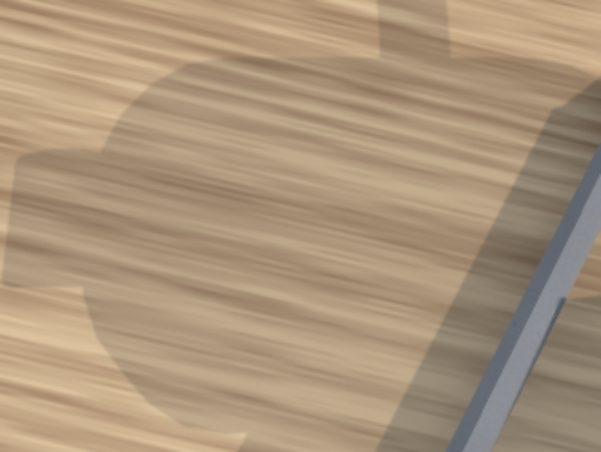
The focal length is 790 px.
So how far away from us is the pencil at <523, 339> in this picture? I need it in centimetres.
16.8cm.
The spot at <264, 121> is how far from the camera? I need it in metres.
0.182m.
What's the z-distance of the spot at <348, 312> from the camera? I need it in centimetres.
17.5cm.
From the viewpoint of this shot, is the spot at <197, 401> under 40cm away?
Yes.
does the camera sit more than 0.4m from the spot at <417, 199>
No.
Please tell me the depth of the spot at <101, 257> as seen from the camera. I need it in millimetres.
173mm.
